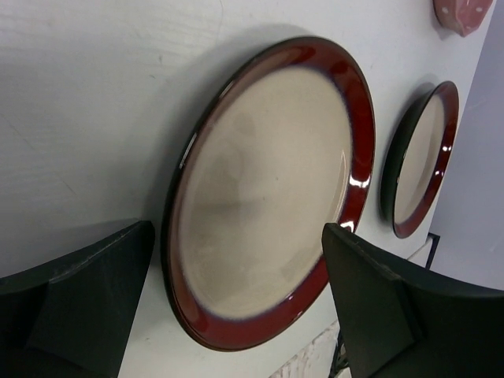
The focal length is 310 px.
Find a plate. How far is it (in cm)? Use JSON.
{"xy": [276, 165], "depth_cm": 20.7}
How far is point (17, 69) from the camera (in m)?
0.097
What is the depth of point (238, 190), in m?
0.187
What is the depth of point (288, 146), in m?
0.210
